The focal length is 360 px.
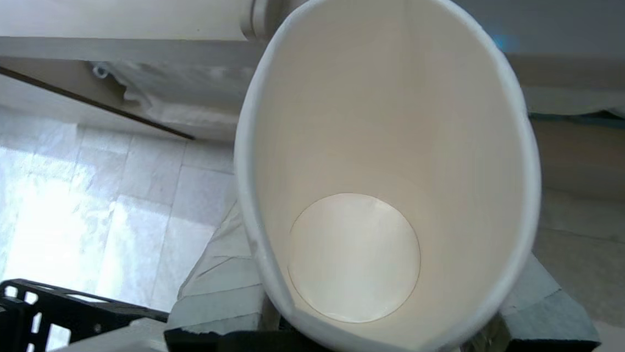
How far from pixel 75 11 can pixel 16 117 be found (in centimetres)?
196.3

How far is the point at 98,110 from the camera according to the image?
1.160 m

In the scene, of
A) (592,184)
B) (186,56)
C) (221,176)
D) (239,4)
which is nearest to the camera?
(239,4)

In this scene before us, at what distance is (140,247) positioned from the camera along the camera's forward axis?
162.9cm

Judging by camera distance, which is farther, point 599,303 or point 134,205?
point 134,205

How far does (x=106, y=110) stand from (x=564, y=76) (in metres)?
1.199

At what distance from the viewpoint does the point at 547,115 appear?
2.319 ft

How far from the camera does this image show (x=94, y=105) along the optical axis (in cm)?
109.9

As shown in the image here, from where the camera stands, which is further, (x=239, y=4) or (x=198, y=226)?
(x=198, y=226)

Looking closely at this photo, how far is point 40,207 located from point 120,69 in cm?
132.2

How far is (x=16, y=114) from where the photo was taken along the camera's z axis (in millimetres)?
2023

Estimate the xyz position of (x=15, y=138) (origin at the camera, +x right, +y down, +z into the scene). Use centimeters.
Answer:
(-162.9, -20.6, 202.3)

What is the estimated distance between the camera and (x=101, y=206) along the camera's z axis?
1.739 metres

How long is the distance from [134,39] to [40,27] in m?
0.193

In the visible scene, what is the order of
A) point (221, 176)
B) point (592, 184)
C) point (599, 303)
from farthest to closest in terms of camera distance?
1. point (221, 176)
2. point (599, 303)
3. point (592, 184)

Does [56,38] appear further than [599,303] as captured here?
No

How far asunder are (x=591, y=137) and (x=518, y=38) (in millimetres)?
538

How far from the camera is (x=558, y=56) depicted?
29.0 cm

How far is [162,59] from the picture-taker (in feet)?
1.755

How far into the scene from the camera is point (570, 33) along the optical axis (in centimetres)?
28.7

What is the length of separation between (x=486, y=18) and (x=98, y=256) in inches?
75.09

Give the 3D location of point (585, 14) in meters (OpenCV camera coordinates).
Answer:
(0.225, -0.134, 0.284)

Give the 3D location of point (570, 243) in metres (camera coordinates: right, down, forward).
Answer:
(0.766, 0.200, 1.017)
